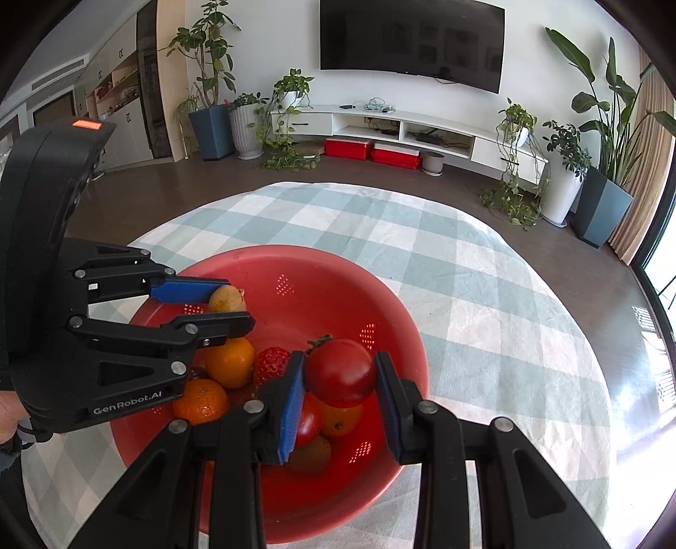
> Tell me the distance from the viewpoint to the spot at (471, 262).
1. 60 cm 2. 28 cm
2. 28 cm
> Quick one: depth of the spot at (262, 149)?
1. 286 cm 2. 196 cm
2. 196 cm
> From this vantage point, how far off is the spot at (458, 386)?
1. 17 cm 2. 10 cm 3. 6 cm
1. 17 cm
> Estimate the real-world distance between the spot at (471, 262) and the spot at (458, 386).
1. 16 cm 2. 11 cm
1. 16 cm
